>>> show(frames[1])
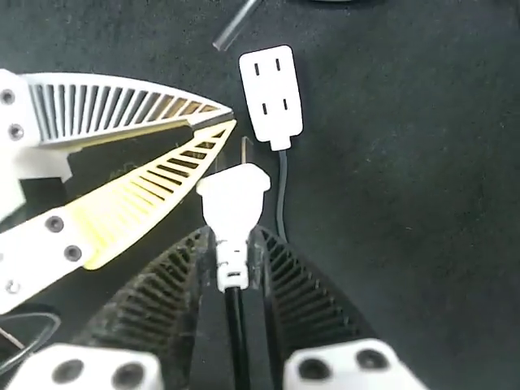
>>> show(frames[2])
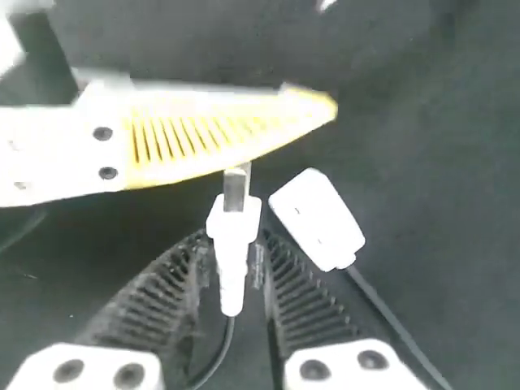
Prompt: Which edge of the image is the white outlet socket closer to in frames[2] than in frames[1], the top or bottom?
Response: Bottom.

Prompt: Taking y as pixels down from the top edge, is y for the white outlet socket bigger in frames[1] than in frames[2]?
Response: No.

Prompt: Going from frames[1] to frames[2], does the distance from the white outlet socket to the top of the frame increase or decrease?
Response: Increase.

